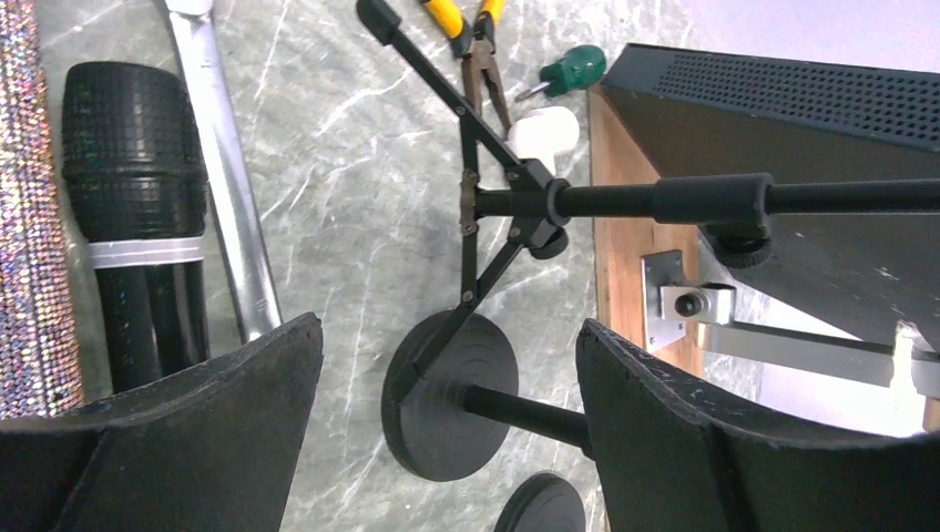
Relative to the gripper, how far over to the left or right is the wrench @ (263, 313)?
A: right: 9.4 cm B: left: 9.4 cm
B
Where's the black microphone @ (132, 161) relative to the claw, left or right?
A: right B: left
B
Give me the side offset to the green screwdriver @ (575, 72), measured from the fingertips.
A: left: 8.8 cm B: right: 8.8 cm
B
How far sideways must you move the gripper to be aligned with the glittery microphone @ (40, 374)?
A: right: 13.0 cm B: left: 13.0 cm
B
